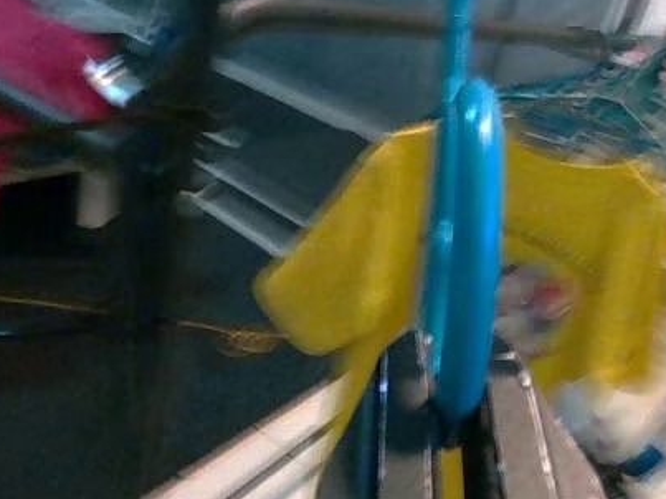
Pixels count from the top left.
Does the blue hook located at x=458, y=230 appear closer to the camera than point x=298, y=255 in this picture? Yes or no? yes
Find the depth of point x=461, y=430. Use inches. The camera is 3.3 in from point x=461, y=430.
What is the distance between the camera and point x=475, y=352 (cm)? It's about 8.3 cm away.
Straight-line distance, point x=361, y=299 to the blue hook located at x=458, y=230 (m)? About 0.615 m apart.
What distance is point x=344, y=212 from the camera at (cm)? Depth: 68.6 cm.
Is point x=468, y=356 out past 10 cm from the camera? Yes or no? no
